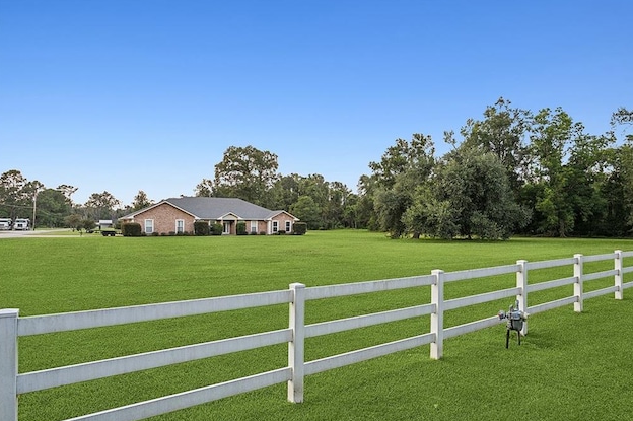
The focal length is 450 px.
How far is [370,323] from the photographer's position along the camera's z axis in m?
5.20

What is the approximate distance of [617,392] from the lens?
498 centimetres

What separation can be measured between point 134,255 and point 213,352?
72.7 ft

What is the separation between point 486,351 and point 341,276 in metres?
8.61

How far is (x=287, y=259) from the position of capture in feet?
71.8

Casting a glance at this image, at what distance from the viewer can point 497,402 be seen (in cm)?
468

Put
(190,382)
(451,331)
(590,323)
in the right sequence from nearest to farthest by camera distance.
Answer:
1. (190,382)
2. (451,331)
3. (590,323)

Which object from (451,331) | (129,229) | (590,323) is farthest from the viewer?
(129,229)

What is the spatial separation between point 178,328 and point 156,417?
12.8 feet

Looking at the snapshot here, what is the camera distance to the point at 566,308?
965 cm

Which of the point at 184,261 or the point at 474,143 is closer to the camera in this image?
the point at 184,261

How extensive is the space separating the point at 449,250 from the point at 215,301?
2617 centimetres

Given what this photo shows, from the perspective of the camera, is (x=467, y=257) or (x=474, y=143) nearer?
(x=467, y=257)

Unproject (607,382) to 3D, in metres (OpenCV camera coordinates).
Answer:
(3.40, 2.02, 5.26)

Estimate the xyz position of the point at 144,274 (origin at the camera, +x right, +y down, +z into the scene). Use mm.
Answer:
(-6011, 2236, 15780)

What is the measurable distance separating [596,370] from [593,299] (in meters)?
5.97

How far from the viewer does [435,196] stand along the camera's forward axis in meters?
43.9

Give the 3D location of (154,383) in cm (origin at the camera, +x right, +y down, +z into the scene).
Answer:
(-185, 198, 516)

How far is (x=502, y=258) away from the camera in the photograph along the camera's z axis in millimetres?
22102

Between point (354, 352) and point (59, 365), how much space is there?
3.90 meters

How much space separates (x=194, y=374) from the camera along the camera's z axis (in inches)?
215

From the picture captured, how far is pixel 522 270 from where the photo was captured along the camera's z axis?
7.44 meters

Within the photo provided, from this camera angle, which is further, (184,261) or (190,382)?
(184,261)
